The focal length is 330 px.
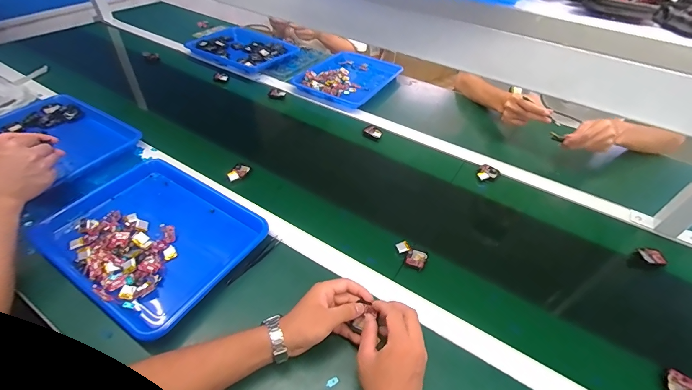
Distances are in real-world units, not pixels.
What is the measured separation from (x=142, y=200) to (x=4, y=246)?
0.201 meters

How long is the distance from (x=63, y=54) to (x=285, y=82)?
878 millimetres

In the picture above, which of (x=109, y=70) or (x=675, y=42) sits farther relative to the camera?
(x=109, y=70)

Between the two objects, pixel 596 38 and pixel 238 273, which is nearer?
pixel 596 38

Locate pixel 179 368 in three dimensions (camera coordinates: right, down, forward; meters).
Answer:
(-0.194, 0.203, 0.382)

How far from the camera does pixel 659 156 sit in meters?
0.825

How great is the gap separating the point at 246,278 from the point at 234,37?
3.109 ft

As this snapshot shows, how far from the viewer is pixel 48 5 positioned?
57.98 inches

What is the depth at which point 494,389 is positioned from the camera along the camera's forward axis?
432mm

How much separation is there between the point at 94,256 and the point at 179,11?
4.610 ft

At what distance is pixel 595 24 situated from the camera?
0.231 meters

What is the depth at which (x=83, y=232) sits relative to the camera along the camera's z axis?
1.811ft

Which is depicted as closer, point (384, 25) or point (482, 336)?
point (384, 25)

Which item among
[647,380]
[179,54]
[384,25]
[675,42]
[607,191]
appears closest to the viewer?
[675,42]

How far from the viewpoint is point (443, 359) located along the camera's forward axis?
0.469 m

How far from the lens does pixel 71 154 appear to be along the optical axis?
70.2cm

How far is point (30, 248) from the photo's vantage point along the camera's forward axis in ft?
1.791

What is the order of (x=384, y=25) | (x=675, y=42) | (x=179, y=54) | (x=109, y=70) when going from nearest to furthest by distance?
1. (x=675, y=42)
2. (x=384, y=25)
3. (x=179, y=54)
4. (x=109, y=70)

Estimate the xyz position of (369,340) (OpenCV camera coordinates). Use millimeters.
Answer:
(29, 181, 407)

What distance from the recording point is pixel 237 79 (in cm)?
98.3

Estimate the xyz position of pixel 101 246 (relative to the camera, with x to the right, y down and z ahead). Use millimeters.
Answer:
(-393, 83, 525)

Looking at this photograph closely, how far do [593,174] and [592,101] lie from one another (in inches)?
28.84

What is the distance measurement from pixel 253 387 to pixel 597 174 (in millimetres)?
919
